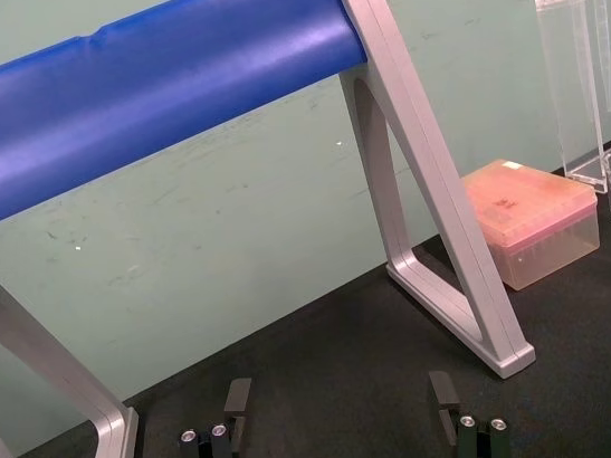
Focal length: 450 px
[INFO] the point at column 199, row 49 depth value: 0.222 m
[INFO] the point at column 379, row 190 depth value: 0.324 m
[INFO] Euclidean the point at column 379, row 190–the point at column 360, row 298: 0.105 m
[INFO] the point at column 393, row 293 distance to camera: 0.367 m
